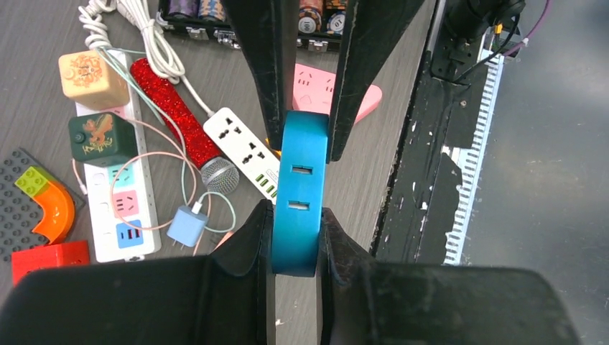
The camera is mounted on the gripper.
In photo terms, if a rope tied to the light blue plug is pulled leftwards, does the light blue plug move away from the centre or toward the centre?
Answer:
away from the centre
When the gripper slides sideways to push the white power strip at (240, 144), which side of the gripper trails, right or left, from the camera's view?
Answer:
right
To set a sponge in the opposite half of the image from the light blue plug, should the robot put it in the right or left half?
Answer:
right
